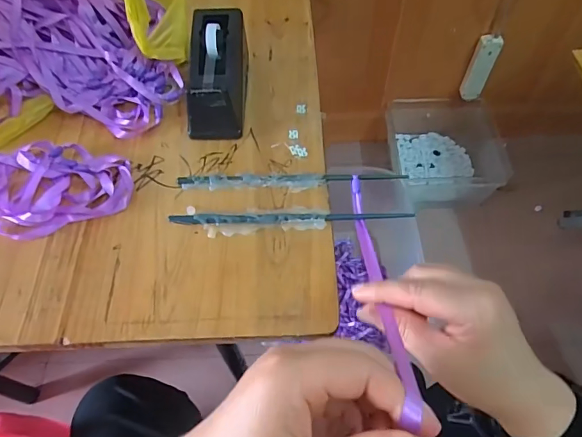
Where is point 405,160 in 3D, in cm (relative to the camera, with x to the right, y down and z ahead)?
(36.5, -18.5, 137.6)

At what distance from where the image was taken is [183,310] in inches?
14.93

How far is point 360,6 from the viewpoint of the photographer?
43.16 inches

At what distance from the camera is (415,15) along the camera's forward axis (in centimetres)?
109.8

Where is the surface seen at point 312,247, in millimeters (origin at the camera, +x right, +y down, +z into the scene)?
(20, 27, 412)

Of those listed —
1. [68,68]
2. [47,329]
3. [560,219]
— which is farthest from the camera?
[560,219]

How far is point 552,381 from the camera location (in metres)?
0.29

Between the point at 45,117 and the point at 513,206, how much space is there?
4.324ft

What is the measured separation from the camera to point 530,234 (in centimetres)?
134.0

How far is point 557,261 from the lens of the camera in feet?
4.18

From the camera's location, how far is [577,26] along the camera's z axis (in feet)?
3.63

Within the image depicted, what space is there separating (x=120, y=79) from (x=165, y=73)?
0.05m

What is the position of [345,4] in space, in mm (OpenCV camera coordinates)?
(138, -542, 1094)

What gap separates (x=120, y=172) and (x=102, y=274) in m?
0.12

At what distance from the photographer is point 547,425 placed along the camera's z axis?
0.27 metres

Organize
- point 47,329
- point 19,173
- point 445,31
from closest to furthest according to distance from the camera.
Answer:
point 47,329 < point 19,173 < point 445,31

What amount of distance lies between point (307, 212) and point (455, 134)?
112.4cm

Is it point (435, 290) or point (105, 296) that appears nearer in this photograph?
point (435, 290)

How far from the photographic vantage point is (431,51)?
1.17 metres

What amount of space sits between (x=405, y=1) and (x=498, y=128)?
0.49 metres

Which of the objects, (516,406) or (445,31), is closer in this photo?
(516,406)

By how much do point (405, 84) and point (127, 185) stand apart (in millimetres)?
1005

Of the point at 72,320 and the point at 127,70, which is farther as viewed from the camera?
the point at 127,70
